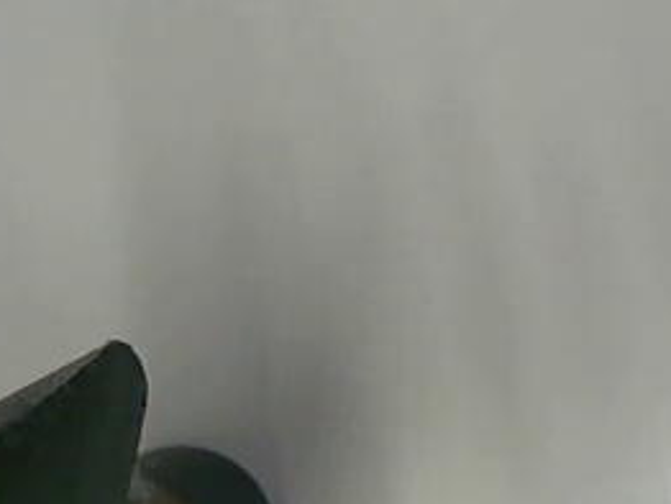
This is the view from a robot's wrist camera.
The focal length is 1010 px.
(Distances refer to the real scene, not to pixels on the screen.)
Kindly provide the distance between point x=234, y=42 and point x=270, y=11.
0.9 inches

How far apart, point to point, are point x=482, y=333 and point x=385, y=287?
1.9 inches

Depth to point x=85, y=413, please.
5.1 inches

